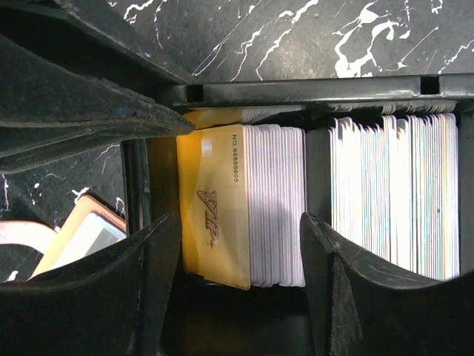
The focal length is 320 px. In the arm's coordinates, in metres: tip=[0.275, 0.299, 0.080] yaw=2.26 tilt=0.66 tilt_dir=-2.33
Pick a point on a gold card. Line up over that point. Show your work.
Gold card: pixel (212, 165)
Going straight down, the gripper lands at: (243, 206)
Offset right in the image ~ -0.019 m
Offset up in the image ~ 0.019 m
Image right, in the arm's axes = (cos(yaw), sin(yaw)) = (cos(2.26), sin(2.26)) = (-0.636, 0.772)
Image up, in the arm's axes = (-sin(yaw), cos(yaw)) = (-0.772, -0.636)
Move = offset right * image right + offset up * image up = -0.019 * (-0.636, 0.772) + 0.019 * (-0.772, -0.636) = (-0.003, -0.027) m
New position = tip + move = (0.275, 0.299) + (-0.003, -0.027) = (0.272, 0.272) m
Distance to move = sqrt((-0.003)**2 + (-0.027)**2) = 0.027 m
Lined up already (within 0.02 m)? 0.027 >= 0.02, so no
